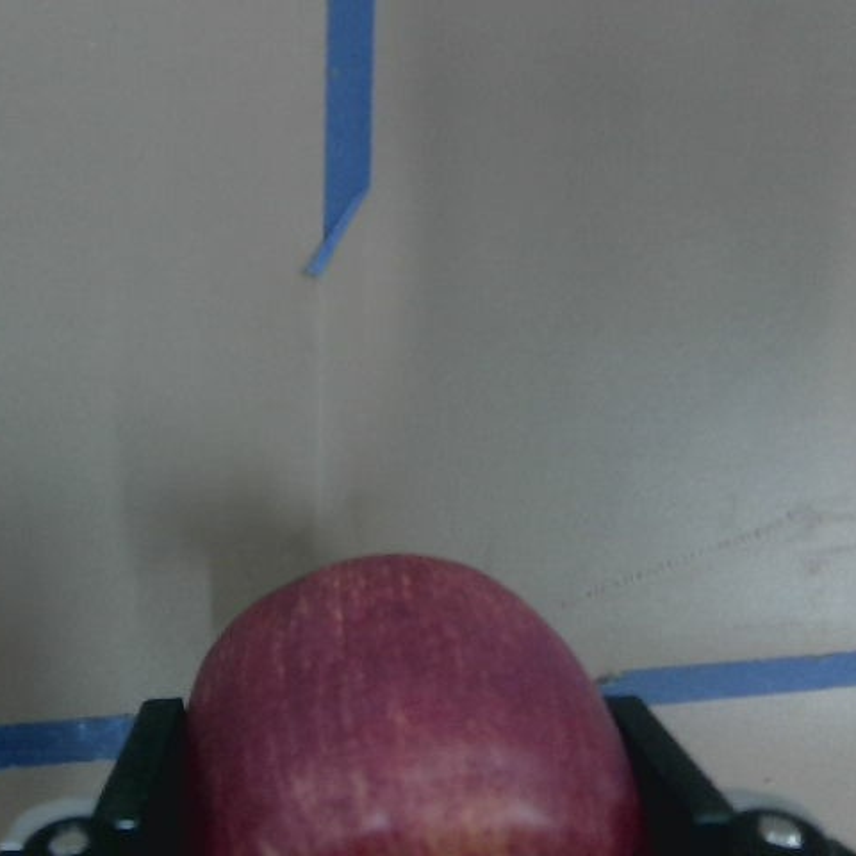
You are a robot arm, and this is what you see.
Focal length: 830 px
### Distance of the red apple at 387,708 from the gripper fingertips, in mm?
46 millimetres

